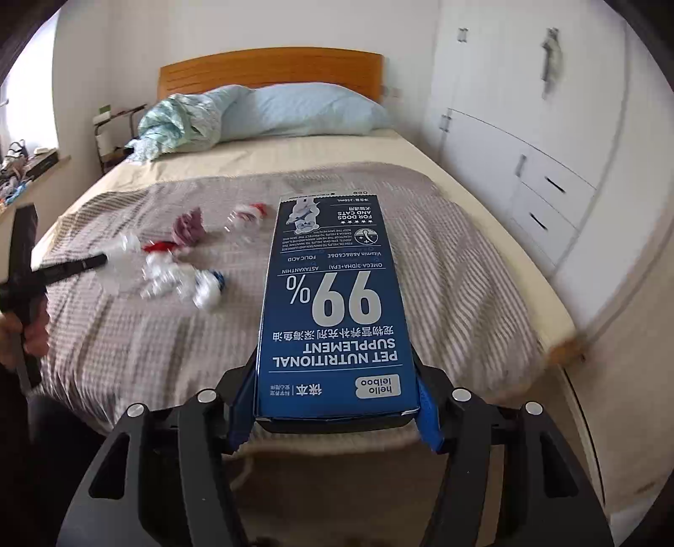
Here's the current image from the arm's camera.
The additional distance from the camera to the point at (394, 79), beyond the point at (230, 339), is 1.205 m.
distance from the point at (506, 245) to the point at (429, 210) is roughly 0.249 m
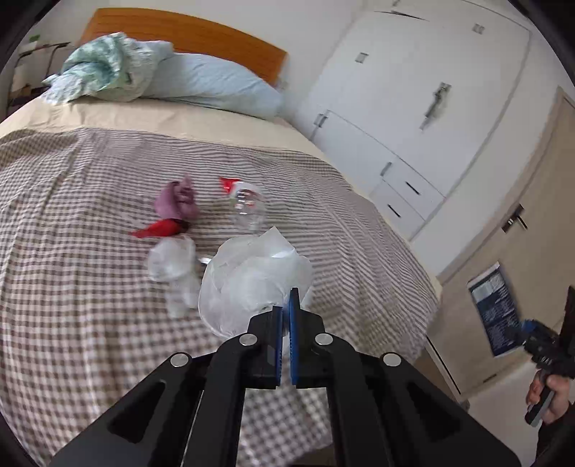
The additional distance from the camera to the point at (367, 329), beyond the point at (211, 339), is 0.146 m.
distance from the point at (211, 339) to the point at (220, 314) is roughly 0.115 m
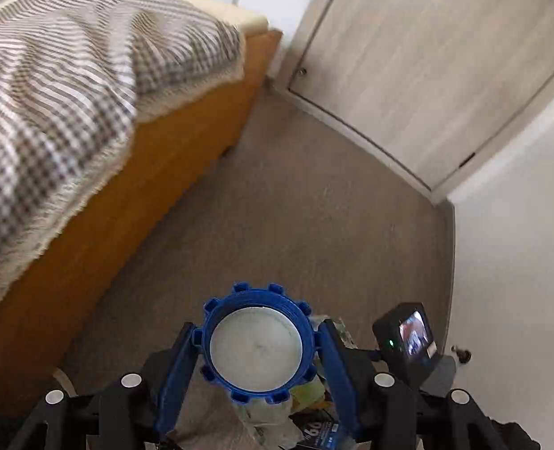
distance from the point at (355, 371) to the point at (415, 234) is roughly 1.040 m
